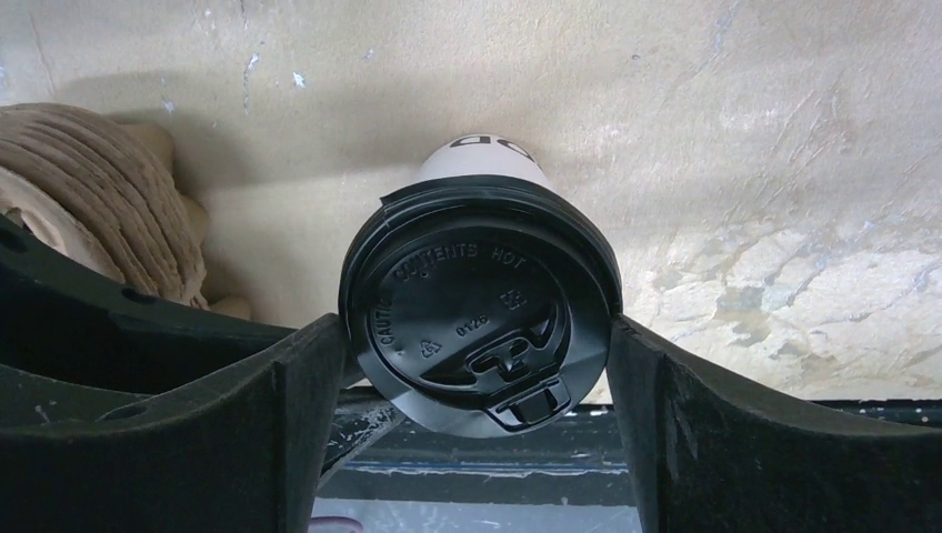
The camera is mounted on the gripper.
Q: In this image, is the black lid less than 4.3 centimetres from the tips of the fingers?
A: Yes
